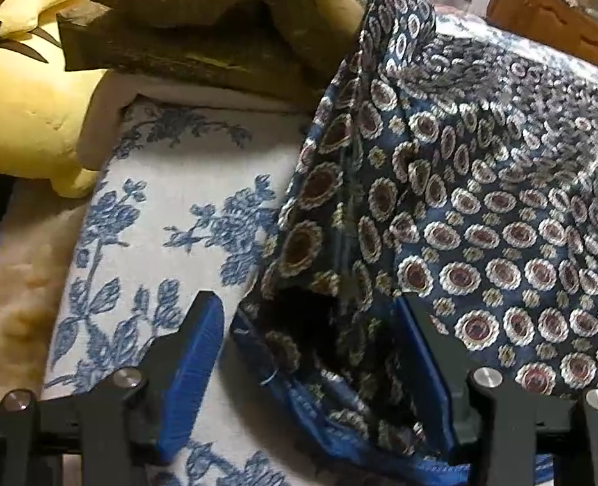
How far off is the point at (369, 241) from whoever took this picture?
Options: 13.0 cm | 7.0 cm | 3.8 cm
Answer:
13.0 cm
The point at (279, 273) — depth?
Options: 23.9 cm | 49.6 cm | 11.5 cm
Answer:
11.5 cm
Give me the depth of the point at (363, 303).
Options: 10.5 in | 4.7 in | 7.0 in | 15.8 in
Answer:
4.7 in
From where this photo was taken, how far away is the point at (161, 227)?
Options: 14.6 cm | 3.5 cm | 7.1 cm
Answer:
14.6 cm
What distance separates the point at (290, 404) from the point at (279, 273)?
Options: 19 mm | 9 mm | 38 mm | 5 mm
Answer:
38 mm
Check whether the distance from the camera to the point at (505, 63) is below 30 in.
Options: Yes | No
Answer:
Yes
